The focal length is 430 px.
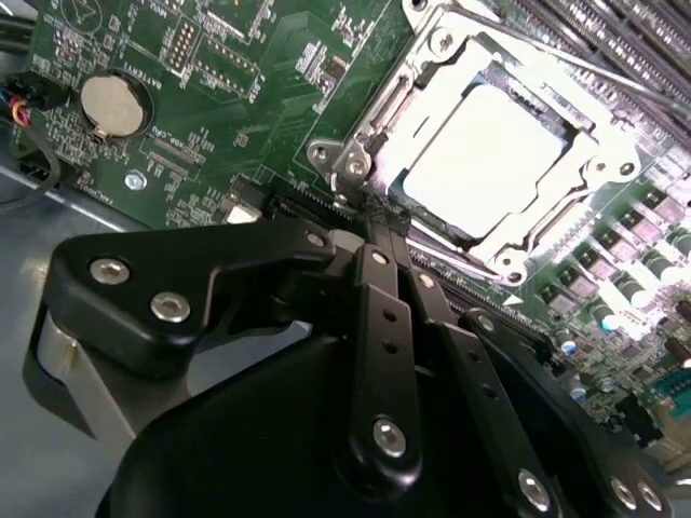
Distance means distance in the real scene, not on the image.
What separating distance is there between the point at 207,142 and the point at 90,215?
53 mm

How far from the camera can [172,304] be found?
0.239ft

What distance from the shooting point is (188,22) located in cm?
13.1

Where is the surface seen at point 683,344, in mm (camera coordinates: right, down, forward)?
(153, 40, 191)

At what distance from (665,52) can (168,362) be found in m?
0.162

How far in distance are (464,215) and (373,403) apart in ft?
0.337

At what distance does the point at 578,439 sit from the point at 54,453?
26.0cm

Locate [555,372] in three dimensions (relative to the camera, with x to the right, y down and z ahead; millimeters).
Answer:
(89, 49, 179)

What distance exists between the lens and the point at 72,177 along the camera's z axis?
0.155 metres

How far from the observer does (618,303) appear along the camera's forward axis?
181mm

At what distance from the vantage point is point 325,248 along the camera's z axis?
0.363ft

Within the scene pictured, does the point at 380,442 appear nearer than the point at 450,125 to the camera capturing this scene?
Yes

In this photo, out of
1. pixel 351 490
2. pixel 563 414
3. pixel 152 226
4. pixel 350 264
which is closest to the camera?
pixel 351 490

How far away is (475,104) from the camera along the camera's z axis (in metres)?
0.134

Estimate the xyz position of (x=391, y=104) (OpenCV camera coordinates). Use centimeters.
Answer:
(1.5, -4.9, 13.6)

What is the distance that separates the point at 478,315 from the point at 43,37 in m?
0.160

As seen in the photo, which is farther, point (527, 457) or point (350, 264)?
point (350, 264)

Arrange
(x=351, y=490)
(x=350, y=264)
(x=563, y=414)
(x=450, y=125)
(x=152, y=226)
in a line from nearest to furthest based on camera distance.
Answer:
(x=351, y=490) < (x=563, y=414) < (x=350, y=264) < (x=450, y=125) < (x=152, y=226)

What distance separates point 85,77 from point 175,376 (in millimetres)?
119

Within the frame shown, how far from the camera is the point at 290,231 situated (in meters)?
0.110

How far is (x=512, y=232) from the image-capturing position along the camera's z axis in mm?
159

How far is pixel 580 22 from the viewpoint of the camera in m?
0.126

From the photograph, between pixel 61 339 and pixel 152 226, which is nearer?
pixel 61 339
